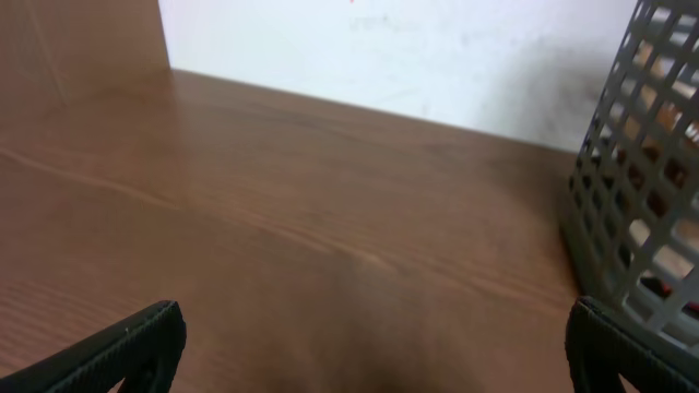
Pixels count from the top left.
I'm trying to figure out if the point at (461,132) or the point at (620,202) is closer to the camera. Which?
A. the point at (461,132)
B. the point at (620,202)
B

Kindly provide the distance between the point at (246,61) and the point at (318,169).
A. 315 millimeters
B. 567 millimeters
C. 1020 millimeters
A

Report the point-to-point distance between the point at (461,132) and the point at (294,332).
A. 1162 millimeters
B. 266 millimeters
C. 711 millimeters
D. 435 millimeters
D

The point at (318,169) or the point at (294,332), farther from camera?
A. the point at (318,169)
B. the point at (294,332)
A

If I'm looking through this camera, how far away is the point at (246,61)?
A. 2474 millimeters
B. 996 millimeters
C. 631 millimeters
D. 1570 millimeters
C

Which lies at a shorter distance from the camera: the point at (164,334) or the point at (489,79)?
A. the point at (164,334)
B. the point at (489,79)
A

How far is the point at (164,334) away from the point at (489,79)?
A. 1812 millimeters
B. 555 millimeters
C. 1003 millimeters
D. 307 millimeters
B

